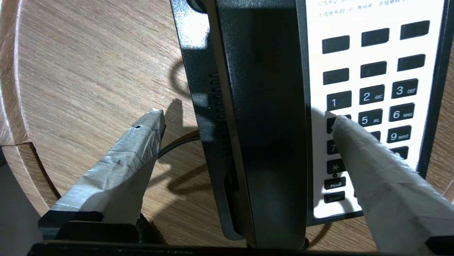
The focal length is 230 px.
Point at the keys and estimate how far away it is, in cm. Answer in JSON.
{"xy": [375, 95], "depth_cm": 13.5}
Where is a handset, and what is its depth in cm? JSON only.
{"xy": [269, 106], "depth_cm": 11.3}
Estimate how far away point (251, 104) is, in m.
0.111
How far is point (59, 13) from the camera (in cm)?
16.6
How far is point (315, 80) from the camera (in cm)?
13.1
